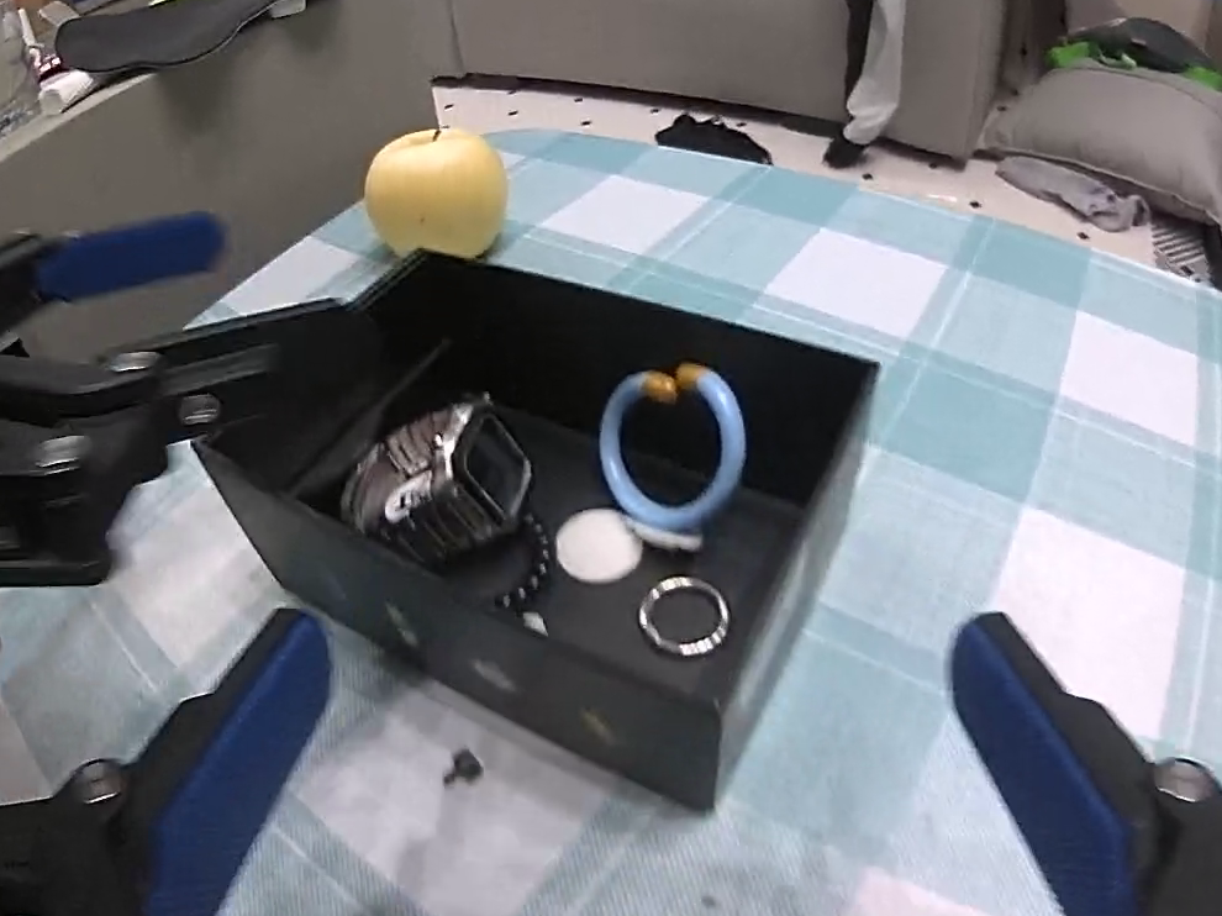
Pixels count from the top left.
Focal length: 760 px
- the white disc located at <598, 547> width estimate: 26 mm
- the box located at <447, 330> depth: 293 mm
